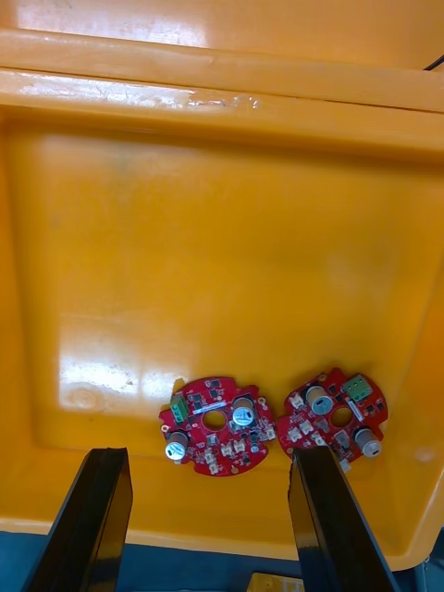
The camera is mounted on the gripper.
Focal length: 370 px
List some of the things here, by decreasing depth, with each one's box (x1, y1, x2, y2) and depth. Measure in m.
- red circuit board: [159, 377, 276, 476]; 0.298 m
- red circuit board: [277, 368, 388, 470]; 0.287 m
- yellow plastic tray: [0, 28, 444, 569]; 0.244 m

